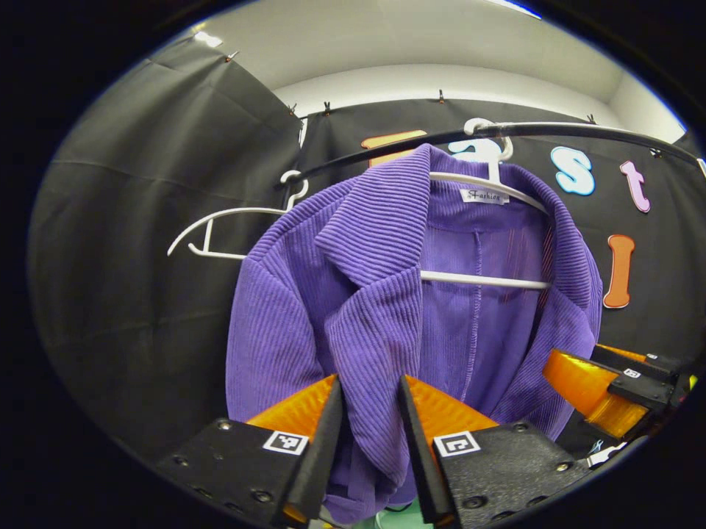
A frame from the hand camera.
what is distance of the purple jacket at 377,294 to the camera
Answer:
5.1 inches.
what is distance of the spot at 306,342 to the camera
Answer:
5.8 inches.
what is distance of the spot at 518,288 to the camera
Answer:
7.4 inches.
